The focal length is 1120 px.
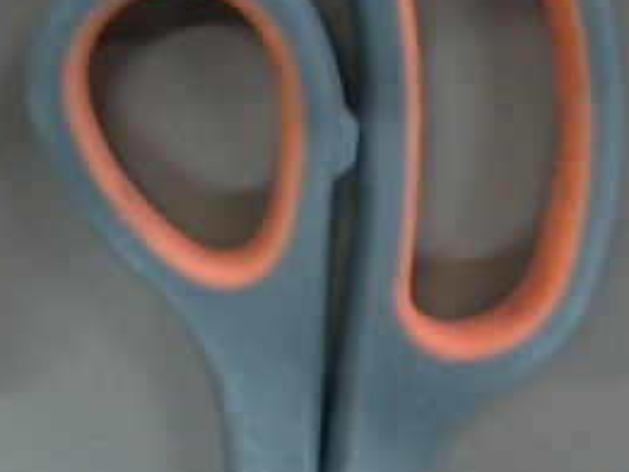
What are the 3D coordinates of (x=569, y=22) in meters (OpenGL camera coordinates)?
(0.035, 0.029, -0.157)

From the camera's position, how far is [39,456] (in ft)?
0.543

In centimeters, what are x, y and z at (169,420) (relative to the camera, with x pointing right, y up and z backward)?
(-2.1, -2.7, -16.7)

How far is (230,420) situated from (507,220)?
0.049m

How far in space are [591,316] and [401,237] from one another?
0.106 ft

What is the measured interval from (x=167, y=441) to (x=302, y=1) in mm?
67

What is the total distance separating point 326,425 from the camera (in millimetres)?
167

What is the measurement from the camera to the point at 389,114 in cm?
15.5

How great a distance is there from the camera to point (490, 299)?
0.169 meters

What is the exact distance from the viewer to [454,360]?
16.5cm

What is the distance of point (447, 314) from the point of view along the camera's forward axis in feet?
0.555

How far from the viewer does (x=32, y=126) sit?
15.2 cm

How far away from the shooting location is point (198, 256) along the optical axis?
0.511 feet

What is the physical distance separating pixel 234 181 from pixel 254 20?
0.91 inches

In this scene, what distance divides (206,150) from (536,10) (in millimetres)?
50

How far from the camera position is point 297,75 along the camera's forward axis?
0.153 metres

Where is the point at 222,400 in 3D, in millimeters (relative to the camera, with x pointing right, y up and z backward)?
(-13, -23, -162)
